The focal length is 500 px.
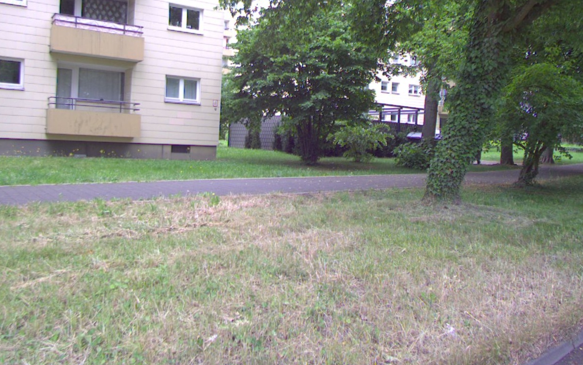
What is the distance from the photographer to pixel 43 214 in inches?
248

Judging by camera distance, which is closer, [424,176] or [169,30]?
[424,176]

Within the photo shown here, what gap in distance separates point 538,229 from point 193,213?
4778 millimetres

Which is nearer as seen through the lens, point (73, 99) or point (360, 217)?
point (360, 217)

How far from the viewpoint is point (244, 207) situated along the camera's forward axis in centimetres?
777

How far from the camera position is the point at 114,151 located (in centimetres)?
1759

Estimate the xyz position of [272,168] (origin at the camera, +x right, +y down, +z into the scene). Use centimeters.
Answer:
(-62, -44, 1610)

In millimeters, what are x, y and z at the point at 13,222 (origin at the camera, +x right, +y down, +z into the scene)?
(-3190, 451, 5598)

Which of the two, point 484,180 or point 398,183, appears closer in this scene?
point 398,183

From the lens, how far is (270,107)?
18.0 meters

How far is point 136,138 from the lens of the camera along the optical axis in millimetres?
18007

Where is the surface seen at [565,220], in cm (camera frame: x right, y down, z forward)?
(400, 52, 782)

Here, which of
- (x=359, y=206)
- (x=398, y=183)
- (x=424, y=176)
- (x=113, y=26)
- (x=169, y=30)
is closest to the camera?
(x=359, y=206)

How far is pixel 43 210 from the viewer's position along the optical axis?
21.9 feet

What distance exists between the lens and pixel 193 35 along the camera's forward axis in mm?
18834

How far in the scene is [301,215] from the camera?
24.1ft

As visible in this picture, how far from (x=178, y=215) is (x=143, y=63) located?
1248 cm

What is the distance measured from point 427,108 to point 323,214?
14.3 meters

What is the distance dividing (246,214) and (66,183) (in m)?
4.64

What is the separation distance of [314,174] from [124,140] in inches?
298

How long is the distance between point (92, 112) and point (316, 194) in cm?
978

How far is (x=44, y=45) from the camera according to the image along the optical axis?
52.3 feet

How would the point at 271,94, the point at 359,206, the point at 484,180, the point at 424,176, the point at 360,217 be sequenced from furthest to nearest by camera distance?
the point at 271,94 > the point at 484,180 > the point at 424,176 > the point at 359,206 > the point at 360,217
